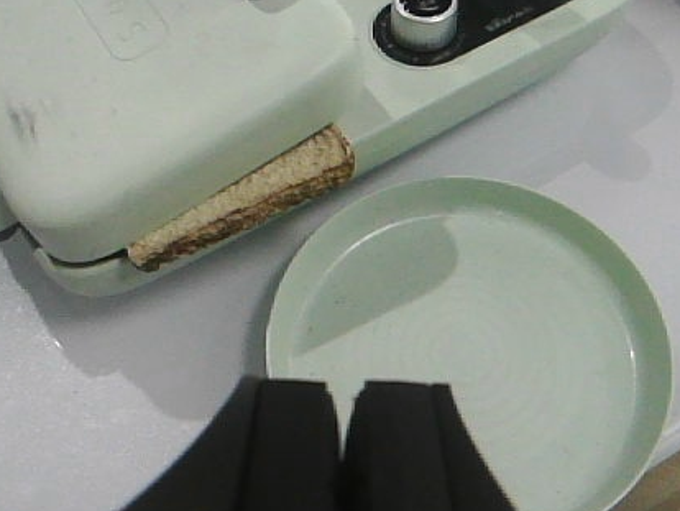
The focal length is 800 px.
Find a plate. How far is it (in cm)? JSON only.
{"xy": [472, 286], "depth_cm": 40.2}
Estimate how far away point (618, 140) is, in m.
0.45
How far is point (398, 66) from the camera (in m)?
0.40
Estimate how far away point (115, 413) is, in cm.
37.9
